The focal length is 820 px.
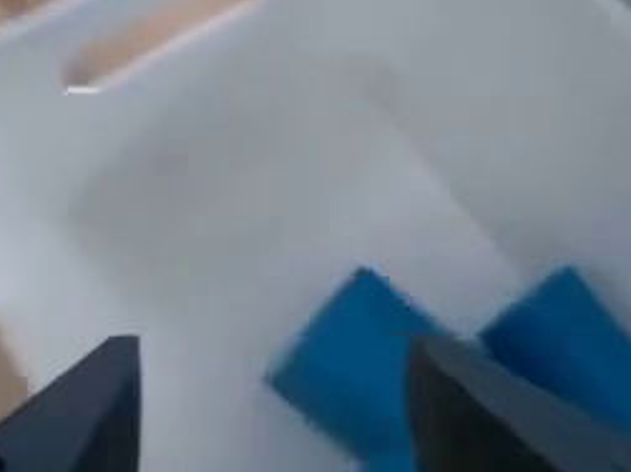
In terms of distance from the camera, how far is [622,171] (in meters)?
0.201

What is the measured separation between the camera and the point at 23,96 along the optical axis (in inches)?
6.12

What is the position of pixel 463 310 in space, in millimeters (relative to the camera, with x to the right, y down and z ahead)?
(40, 21, 234)

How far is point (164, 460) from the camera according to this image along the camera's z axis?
20.0 centimetres

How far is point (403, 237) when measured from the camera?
0.238m

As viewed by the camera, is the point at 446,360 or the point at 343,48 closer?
the point at 446,360

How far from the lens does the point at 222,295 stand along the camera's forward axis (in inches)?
8.56

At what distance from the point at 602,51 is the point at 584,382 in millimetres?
78

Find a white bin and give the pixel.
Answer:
[214,1]

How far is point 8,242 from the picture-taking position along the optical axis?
194mm

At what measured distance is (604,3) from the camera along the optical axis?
0.179 metres

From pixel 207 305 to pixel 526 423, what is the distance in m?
0.143

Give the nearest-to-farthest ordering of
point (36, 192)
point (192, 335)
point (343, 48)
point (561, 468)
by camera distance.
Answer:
point (561, 468) < point (36, 192) < point (192, 335) < point (343, 48)

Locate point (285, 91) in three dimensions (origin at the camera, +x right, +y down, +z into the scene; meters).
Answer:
(-0.009, -0.041, 0.233)

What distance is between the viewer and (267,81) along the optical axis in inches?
8.82

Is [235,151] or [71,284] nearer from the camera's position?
[71,284]

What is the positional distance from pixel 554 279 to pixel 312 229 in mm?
64

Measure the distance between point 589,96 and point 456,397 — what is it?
0.409ft
